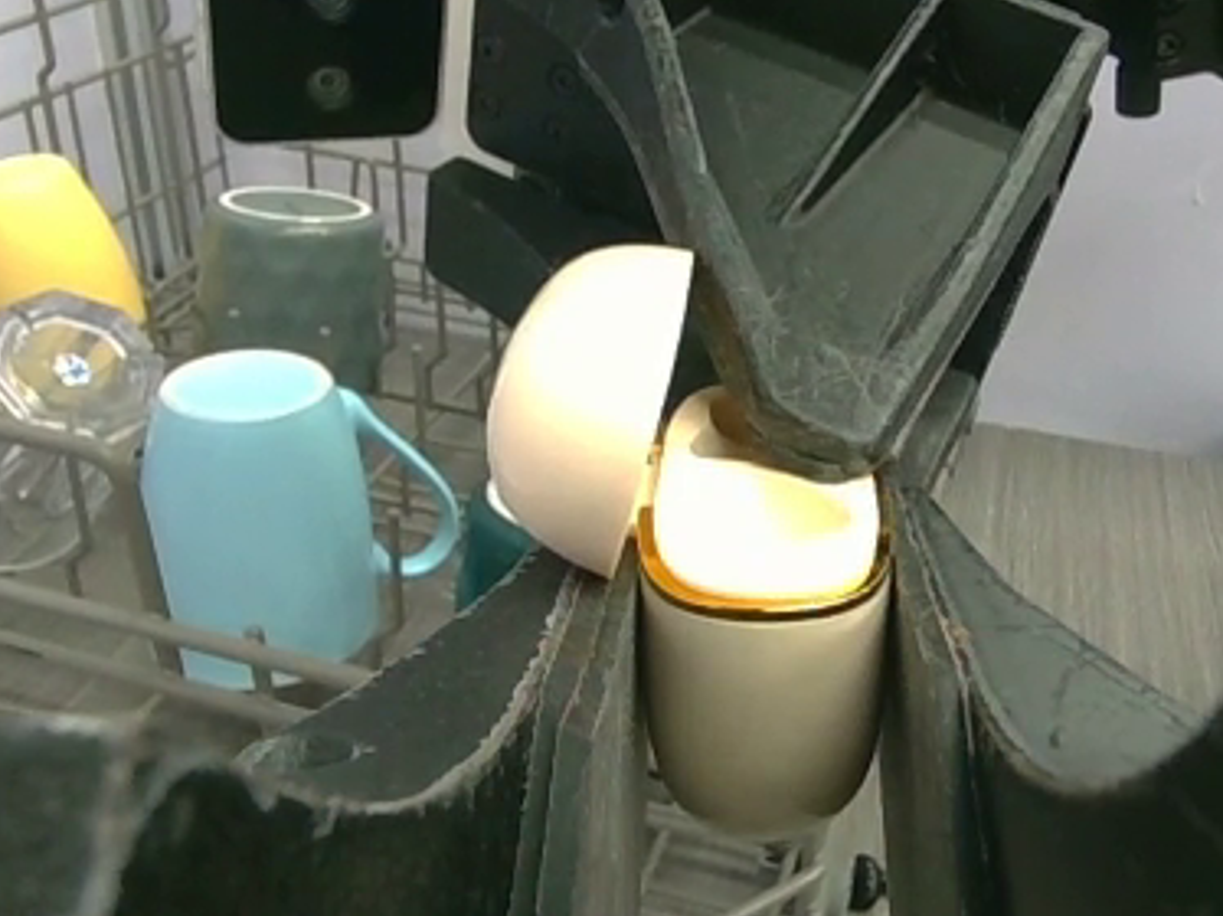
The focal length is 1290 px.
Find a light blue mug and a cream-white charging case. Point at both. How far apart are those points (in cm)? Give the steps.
Light blue mug: pixel (256, 489), depth ≈ 43.5 cm
Cream-white charging case: pixel (766, 570), depth ≈ 11.2 cm
Gap across the image ≈ 18.2 cm
Depth gap = 43.5 - 11.2 = 32.3 cm
Distance = √(gap across the image² + depth gap²) = √(18.2² + 32.3²) = 37.1 cm
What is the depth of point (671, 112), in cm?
16.3
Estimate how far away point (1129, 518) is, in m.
0.676
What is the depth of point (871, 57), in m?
0.186
